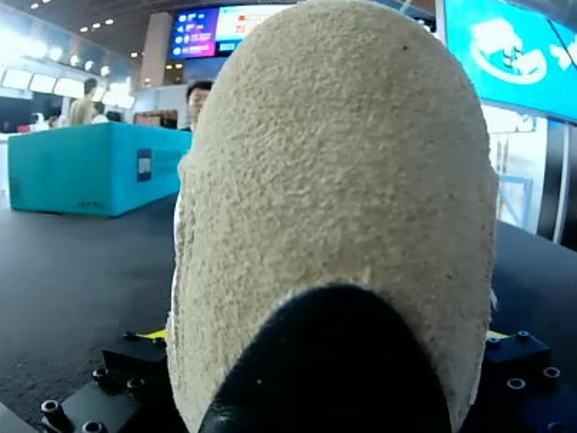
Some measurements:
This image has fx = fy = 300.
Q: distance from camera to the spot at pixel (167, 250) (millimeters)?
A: 287 mm, roughly.
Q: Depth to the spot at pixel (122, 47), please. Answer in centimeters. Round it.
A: Somewhere near 591 cm.
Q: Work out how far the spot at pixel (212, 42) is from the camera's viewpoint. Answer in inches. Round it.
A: Depth: 265 in.
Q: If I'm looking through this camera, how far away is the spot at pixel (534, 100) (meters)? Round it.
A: Its depth is about 1.14 m.
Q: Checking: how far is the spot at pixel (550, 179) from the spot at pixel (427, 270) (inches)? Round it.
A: Just about 85 in.
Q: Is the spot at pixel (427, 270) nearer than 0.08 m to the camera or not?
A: yes
